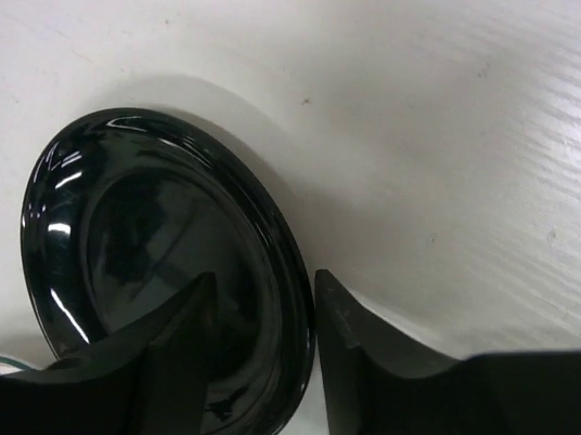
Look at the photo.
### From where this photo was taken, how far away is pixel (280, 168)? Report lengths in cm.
15.7 centimetres

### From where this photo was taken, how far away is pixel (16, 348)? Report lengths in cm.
25.3 centimetres

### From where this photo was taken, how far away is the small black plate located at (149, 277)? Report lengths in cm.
18.0 centimetres

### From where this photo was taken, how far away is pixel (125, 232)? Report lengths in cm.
18.1 centimetres

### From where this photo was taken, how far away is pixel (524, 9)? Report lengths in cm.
11.7 centimetres

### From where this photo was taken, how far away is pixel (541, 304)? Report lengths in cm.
13.1 centimetres

